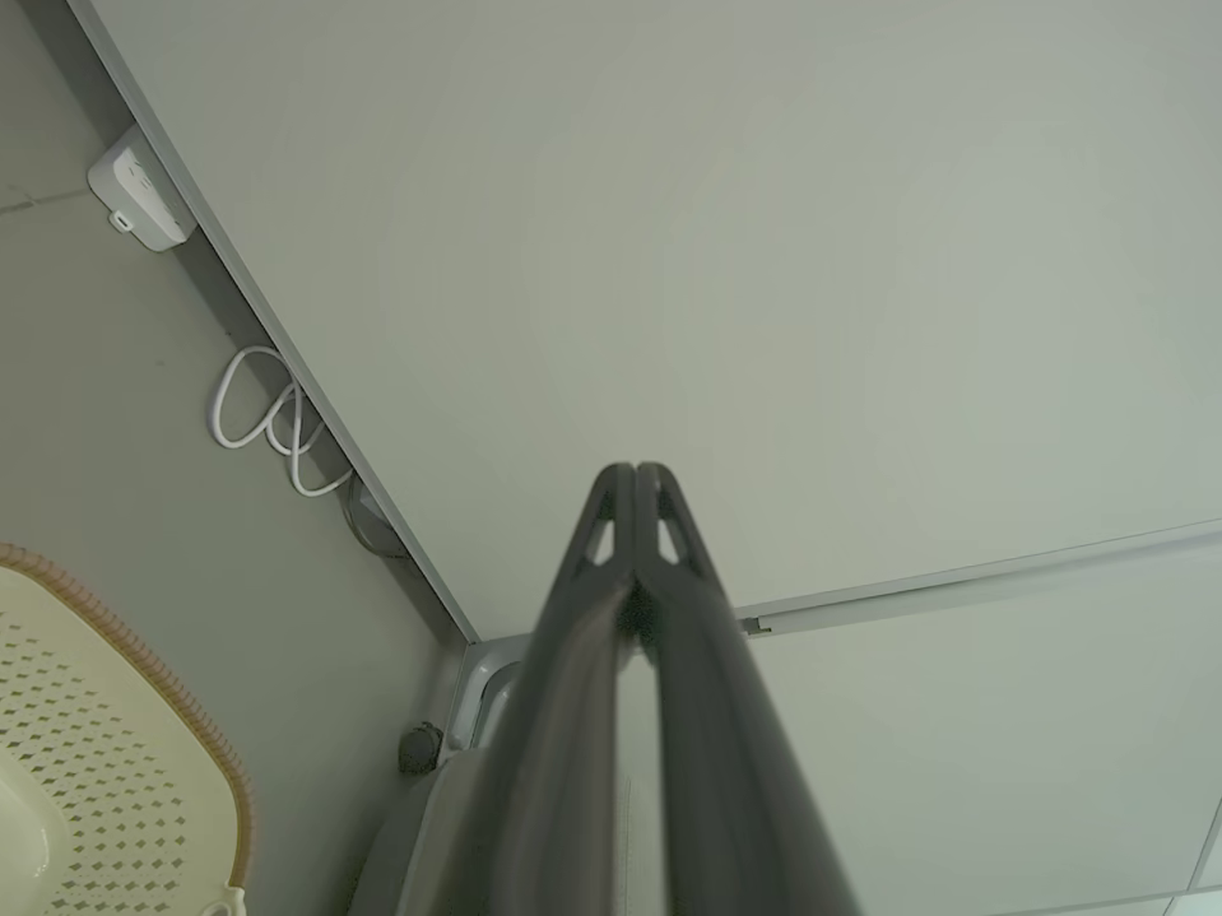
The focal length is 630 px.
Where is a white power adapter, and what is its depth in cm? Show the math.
Position in the image: (128, 178)
Edges: (111, 211), (169, 176)
Size in the image = sqrt((169 - 111)**2 + (211 - 176)**2) = 68 px
True size ~ 6.2 cm
Depth = focal length * true size / size in the image = 630 * 6.2 / 68 = 57.4 cm
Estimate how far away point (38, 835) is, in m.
0.401
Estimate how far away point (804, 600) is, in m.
0.881
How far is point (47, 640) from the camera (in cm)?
35.1
